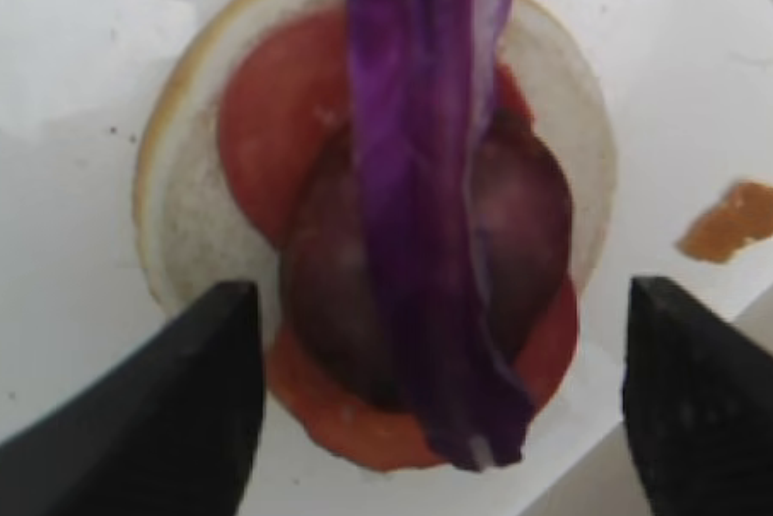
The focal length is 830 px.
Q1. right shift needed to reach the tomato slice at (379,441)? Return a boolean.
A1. False

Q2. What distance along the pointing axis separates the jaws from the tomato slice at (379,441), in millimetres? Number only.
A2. 30

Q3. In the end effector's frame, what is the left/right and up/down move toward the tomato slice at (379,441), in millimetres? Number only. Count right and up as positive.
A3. -13, -44

